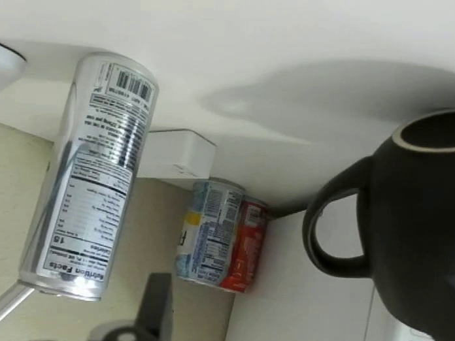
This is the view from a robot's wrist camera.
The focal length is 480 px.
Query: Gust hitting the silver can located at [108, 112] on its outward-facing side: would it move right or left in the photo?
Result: right
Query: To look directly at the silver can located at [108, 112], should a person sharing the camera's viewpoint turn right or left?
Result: left
